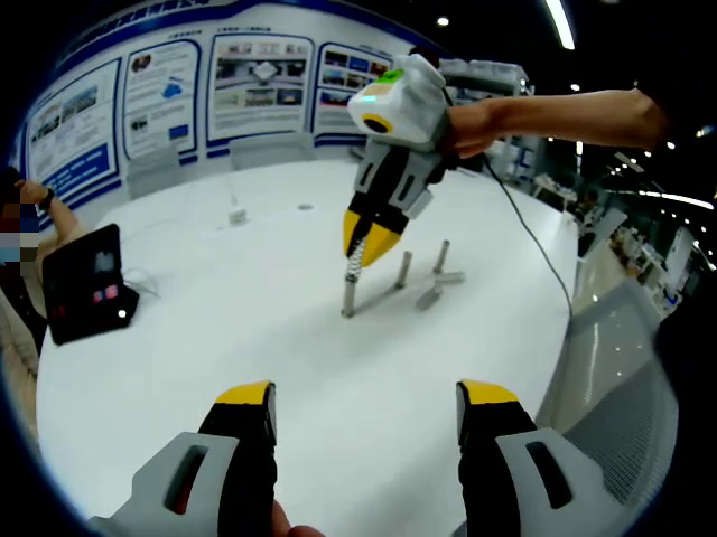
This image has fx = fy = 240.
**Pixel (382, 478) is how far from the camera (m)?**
0.139 meters

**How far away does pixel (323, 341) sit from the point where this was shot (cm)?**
25.1 centimeters

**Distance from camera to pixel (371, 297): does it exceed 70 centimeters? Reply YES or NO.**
NO

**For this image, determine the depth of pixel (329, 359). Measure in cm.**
23.3 centimeters

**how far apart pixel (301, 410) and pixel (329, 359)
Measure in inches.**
2.5 inches

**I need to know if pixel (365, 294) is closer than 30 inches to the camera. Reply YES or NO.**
YES

